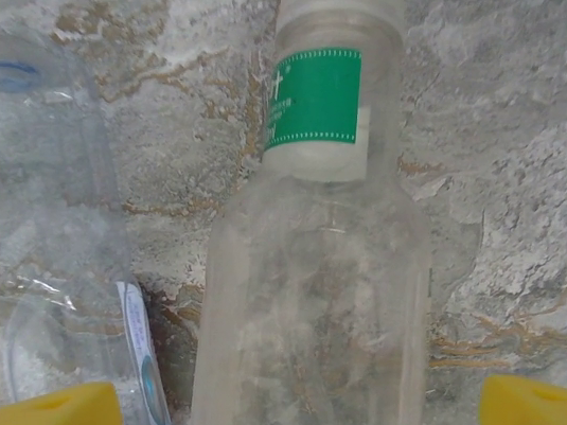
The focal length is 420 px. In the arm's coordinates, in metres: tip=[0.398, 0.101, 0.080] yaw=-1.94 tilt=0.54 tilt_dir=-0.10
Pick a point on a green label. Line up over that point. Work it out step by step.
Green label: pixel (317, 98)
Spot straight below the gripper: (325, 348)
Offset right in the image ≈ 0.004 m
Offset up in the image ≈ 0.075 m
Image right, in the arm's axes = (cos(yaw), sin(yaw)) = (cos(-1.94), sin(-1.94)) = (-0.361, -0.933)
Image up, in the arm's axes = (-sin(yaw), cos(yaw)) = (0.933, -0.361)
Move = offset right * image right + offset up * image up = 0.004 * (-0.361, -0.933) + 0.075 * (0.933, -0.361) = (0.069, -0.031) m
Goal = tip + move = (0.398, 0.101) + (0.069, -0.031) = (0.467, 0.070) m
Distance to move = sqrt(0.069^2 + (-0.031)^2) = 0.076 m
Lined up before the move (within 0.02 m)? 0.076 >= 0.02, so no
